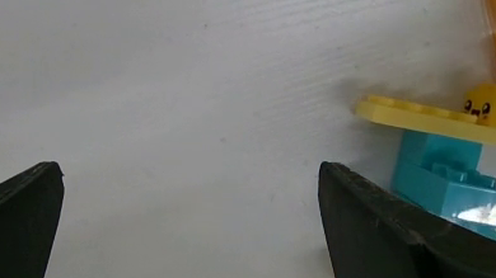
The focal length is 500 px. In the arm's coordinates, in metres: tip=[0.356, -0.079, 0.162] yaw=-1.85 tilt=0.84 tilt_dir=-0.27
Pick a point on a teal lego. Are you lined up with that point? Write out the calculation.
Teal lego: at (438, 178)
Going straight down, the gripper lands at: (197, 132)
Offset right in the image ≈ 0.123 m
Offset up in the image ≈ -0.020 m
Image right, in the arm's axes = (cos(yaw), sin(yaw)) = (cos(-1.85), sin(-1.85)) = (-0.276, -0.961)
Image up, in the arm's axes = (-sin(yaw), cos(yaw)) = (0.961, -0.276)
Move = offset right × image right + offset up × image up = 0.123 × (-0.276, -0.961) + (-0.020) × (0.961, -0.276) = (-0.053, -0.113) m
Target = tip + move = (0.356, -0.079) + (-0.053, -0.113) = (0.303, -0.192) m
Distance to move = √((-0.053)² + (-0.113)²) = 0.125 m
Lined up (within 0.02 m)? 0.125 ≥ 0.02, so no
